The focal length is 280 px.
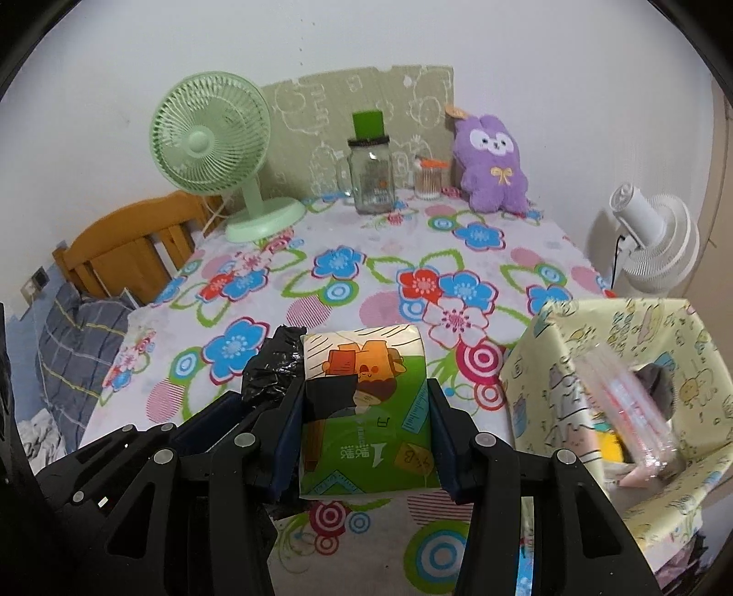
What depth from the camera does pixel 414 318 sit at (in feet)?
0.954

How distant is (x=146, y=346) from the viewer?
30.7cm

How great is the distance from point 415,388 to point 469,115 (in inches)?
23.03

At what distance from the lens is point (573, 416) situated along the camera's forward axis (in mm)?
101

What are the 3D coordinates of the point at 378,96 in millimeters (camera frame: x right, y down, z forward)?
(28, -438, 443)

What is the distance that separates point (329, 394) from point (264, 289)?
0.291m

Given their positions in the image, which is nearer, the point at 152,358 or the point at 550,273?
the point at 152,358

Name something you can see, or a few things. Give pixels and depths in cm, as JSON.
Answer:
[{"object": "tissue pack", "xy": [366, 412], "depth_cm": 9.8}, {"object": "pale yellow patterned box", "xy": [549, 367], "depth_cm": 13.0}]

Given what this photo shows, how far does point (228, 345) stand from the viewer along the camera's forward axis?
29.3 centimetres

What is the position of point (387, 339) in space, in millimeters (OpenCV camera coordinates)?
(10, 10, 118)

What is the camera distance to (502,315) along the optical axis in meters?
0.278

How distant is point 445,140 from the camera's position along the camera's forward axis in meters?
0.499

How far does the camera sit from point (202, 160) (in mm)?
328

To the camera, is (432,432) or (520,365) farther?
(520,365)

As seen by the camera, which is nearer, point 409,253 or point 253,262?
point 409,253

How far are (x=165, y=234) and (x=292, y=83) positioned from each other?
51.8cm

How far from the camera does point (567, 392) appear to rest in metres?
0.110

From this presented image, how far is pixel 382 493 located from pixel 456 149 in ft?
1.825
